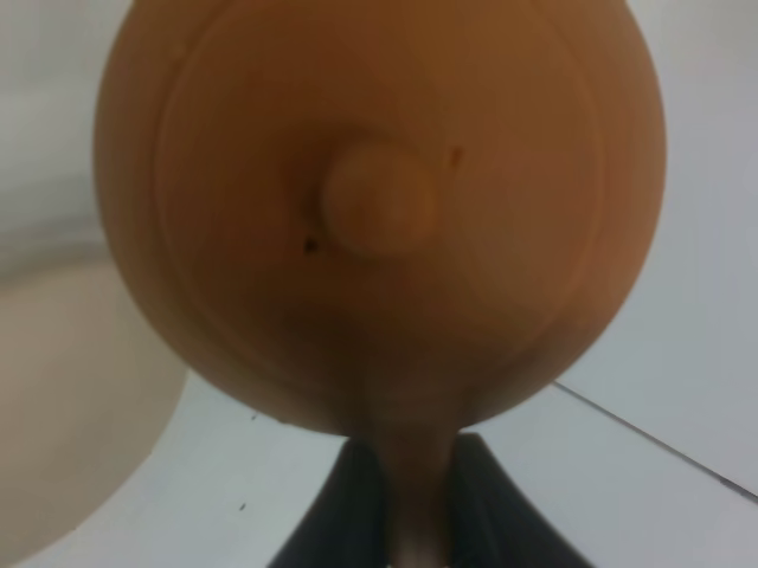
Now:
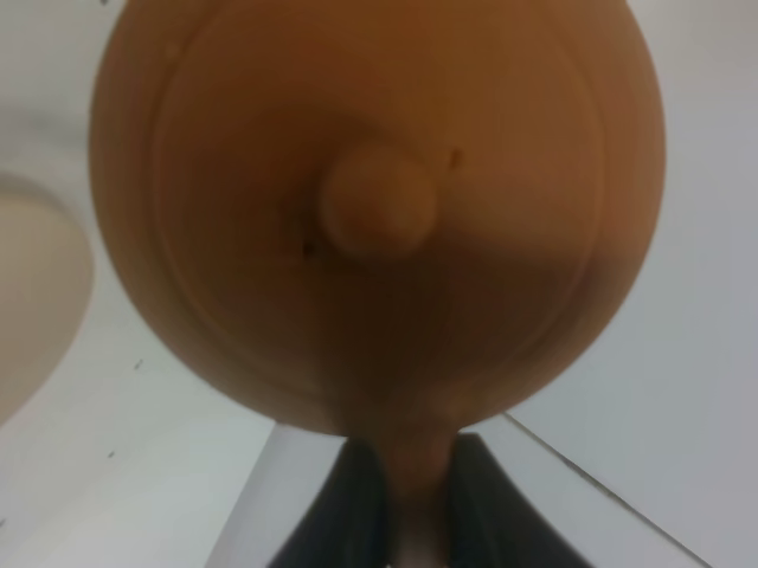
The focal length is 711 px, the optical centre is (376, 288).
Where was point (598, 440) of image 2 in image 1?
[755, 453]
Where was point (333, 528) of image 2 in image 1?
on the gripper
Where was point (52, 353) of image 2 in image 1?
[162, 411]
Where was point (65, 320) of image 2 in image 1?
[169, 377]
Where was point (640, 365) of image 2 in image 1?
out of view
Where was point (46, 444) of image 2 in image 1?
[172, 501]
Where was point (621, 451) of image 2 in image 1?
out of view
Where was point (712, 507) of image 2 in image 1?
out of view
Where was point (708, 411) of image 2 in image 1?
out of view
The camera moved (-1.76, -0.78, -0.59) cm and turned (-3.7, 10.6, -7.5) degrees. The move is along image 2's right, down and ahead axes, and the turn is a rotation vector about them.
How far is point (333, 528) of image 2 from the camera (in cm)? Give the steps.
In image 1: it moves with the camera, so can't triangulate
Depth ≈ 8.7 cm
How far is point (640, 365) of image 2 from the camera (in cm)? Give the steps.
In image 1: out of view, so can't triangulate
Depth ≈ 45.2 cm
